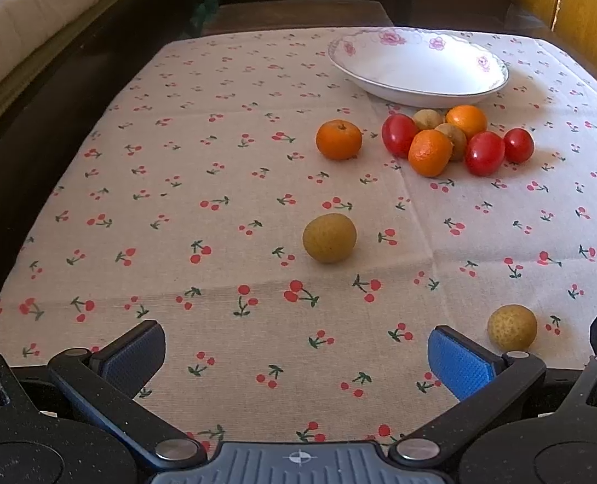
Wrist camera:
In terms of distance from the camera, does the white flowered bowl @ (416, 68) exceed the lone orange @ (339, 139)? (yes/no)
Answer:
Yes.
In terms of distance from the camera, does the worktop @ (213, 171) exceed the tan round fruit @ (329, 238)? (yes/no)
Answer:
Yes.
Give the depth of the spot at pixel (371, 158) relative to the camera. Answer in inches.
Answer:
Roughly 12.1in from the viewpoint.
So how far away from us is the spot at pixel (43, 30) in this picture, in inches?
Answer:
Roughly 11.8in from the viewpoint.
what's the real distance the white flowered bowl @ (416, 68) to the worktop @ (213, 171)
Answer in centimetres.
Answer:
~26.1cm
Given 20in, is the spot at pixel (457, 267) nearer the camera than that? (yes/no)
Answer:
Yes.
